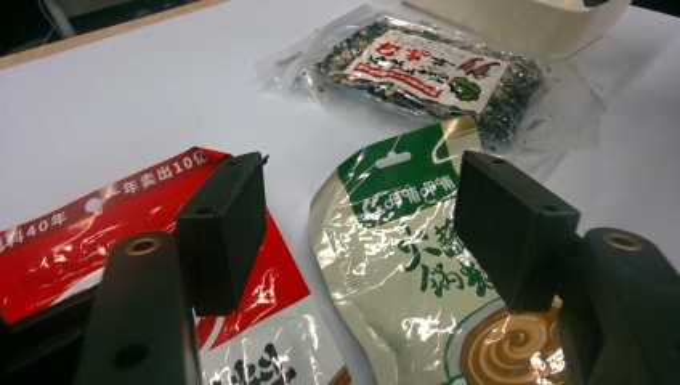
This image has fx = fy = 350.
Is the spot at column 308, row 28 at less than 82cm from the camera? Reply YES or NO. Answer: YES
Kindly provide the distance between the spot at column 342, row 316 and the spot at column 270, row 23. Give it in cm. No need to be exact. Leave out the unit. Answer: 34
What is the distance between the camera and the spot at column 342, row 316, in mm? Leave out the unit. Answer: 172
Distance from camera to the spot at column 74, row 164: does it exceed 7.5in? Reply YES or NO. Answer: YES
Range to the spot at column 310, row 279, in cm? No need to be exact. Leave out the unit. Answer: 19
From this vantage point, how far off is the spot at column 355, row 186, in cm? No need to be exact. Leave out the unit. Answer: 20
